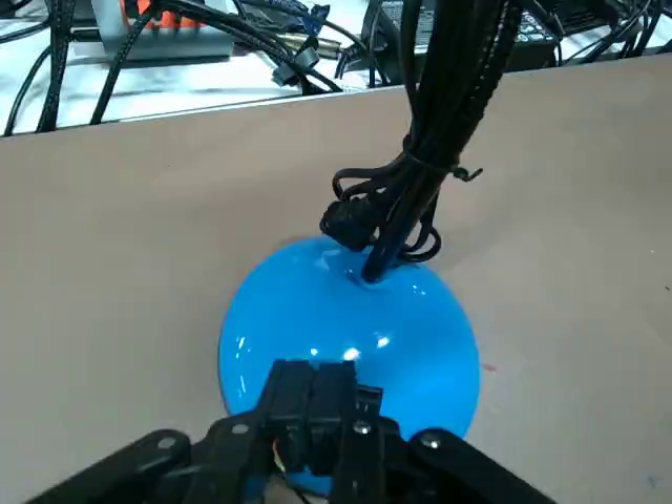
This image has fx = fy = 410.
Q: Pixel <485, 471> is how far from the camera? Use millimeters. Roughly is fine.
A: 85mm.
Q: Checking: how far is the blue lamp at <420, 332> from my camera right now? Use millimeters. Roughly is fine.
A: 224mm.
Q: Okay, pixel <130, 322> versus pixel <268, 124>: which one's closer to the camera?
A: Pixel <130, 322>.
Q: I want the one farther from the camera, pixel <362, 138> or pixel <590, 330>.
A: Pixel <362, 138>.
